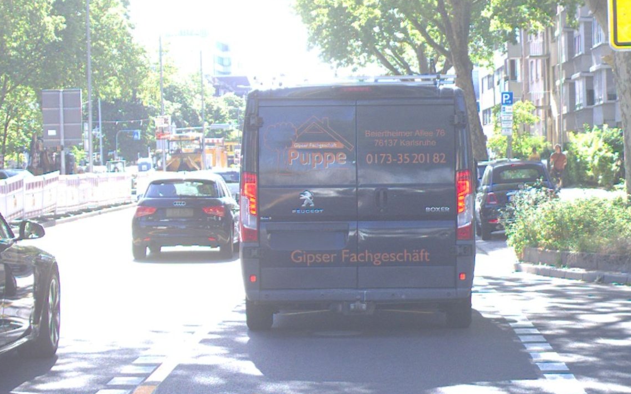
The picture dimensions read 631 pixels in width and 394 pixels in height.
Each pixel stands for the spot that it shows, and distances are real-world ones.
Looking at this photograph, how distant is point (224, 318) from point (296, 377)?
16.1 feet

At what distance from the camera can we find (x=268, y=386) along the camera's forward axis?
12.8 meters

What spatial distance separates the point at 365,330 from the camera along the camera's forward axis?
55.7ft

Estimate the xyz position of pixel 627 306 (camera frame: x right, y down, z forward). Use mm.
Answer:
(3174, 1109, 19331)

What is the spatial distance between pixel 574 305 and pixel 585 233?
7.49 m

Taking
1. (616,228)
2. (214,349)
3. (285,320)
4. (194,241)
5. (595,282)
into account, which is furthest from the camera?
(194,241)

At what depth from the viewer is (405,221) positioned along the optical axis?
51.9ft

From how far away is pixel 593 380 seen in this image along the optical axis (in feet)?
43.1

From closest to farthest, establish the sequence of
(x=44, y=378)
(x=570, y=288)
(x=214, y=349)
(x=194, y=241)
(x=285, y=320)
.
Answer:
(x=44, y=378) < (x=214, y=349) < (x=285, y=320) < (x=570, y=288) < (x=194, y=241)

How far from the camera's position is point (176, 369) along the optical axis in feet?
45.7

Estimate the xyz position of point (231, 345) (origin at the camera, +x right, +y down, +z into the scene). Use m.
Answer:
(-0.70, 1.22, 15.82)

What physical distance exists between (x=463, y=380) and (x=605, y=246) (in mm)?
12049

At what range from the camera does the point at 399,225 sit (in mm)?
15808

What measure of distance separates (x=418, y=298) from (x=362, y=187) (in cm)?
103

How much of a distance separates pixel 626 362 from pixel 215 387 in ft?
10.9

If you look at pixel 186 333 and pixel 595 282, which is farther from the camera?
pixel 595 282

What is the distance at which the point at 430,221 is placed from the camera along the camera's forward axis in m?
15.8

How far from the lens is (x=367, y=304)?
15.8 meters

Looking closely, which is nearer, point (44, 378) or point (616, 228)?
point (44, 378)

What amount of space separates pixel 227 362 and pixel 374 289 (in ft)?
6.35

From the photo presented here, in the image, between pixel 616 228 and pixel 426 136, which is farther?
pixel 616 228

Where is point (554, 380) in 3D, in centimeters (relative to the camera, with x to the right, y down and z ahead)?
(166, 127, 1323)

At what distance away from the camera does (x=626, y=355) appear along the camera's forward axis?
14.6 metres
